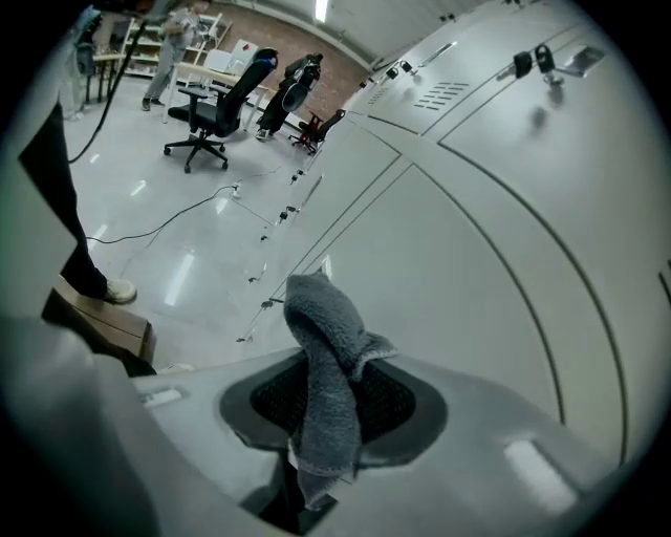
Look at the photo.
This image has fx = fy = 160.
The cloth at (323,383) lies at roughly 7.9cm from the camera.
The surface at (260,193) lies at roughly 132.7cm from the camera.
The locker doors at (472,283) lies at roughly 6.2cm from the camera.
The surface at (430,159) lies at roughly 10.3cm from the camera.
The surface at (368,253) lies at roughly 13.3cm from the camera.
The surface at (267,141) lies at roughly 204.8cm from the camera.
